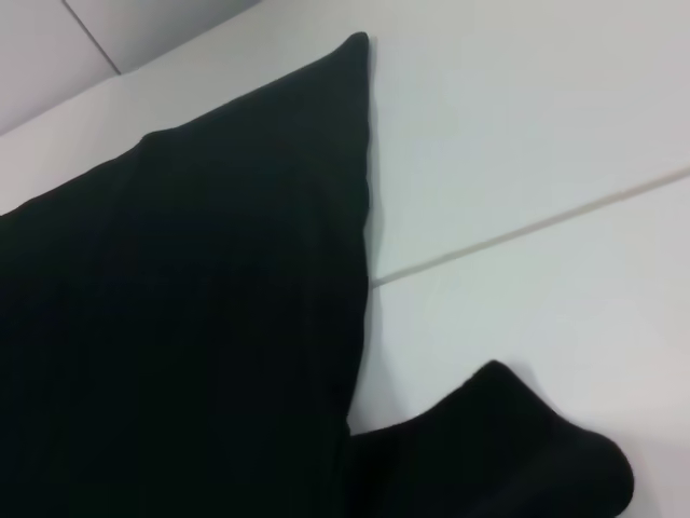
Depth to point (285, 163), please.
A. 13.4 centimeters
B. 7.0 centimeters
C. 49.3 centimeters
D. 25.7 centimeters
C.

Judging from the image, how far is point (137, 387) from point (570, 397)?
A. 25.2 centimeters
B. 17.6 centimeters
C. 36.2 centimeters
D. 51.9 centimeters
A.

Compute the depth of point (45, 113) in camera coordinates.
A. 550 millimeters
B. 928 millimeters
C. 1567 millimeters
B.

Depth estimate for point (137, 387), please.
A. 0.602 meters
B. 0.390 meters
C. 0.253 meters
B.

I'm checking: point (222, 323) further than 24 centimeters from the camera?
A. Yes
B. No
A.

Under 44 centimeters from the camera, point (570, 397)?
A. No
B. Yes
B.

